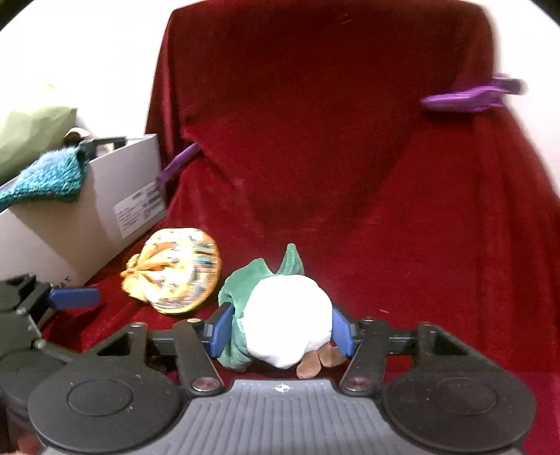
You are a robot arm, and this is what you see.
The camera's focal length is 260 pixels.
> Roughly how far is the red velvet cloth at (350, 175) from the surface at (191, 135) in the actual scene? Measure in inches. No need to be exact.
approx 6 in
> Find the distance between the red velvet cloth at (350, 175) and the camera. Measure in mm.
It's about 187 mm away.
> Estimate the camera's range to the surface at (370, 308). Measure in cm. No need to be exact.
Approximately 18 cm.
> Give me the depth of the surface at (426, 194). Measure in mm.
164 mm from the camera.
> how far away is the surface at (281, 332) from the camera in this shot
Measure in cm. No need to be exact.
Maybe 11 cm.
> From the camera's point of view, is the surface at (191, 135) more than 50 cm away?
No.
